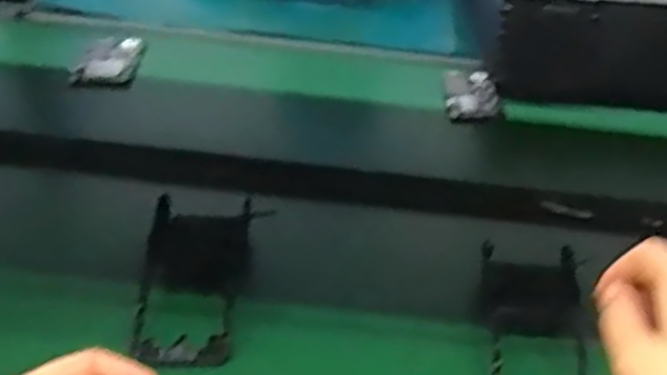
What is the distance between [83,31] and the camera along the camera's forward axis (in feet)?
3.834

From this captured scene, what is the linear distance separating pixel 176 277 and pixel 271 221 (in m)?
0.092

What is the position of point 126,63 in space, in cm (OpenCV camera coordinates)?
(-24.6, -14.9, 102.9)

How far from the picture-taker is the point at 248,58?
44.42 inches

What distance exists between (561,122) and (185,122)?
0.443 meters

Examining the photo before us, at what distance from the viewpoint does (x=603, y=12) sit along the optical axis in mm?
956

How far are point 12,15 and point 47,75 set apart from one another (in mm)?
206

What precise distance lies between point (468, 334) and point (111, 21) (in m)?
0.742

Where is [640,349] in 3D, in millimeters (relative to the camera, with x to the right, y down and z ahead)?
(127, 67, 322)

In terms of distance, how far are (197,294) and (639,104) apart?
629 millimetres

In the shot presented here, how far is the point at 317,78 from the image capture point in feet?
3.797

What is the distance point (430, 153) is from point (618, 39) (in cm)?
27.6

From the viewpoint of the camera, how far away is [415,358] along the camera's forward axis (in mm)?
631

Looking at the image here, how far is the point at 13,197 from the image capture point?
2.658 feet

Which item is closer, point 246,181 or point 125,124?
point 246,181

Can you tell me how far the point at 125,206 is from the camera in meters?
0.814

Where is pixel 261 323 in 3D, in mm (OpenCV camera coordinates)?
(-53, 104, 629)

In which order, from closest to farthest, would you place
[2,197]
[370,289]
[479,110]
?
[370,289]
[2,197]
[479,110]

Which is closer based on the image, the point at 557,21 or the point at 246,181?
the point at 246,181

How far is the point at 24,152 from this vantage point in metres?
0.878

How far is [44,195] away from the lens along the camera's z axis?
813mm

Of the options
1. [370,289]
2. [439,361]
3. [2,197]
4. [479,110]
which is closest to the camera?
[439,361]
